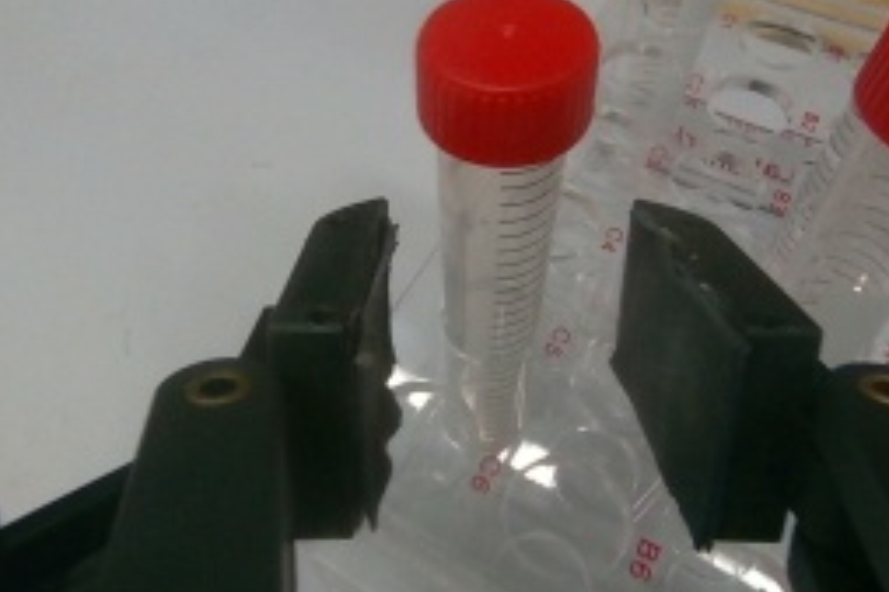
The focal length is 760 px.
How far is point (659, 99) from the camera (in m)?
0.162
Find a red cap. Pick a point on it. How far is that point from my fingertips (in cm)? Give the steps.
Where the fingertips would meet: pixel (492, 267), depth ~ 11.2 cm
Red cap: pixel (509, 40), depth ~ 8.4 cm
Ahead = object depth - fingertip depth = 8.4 - 11.2 = -2.8 cm
Right of the fingertips ~ 0.0 cm
Down from the fingertips ~ -2.7 cm
Total distance = sqrt(ahead**2 + right**2 + down**2) = sqrt((-2.8)**2 + 0.0**2 + (-2.7)**2) = 3.9 cm
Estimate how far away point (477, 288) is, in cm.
11.1
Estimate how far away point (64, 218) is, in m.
0.234
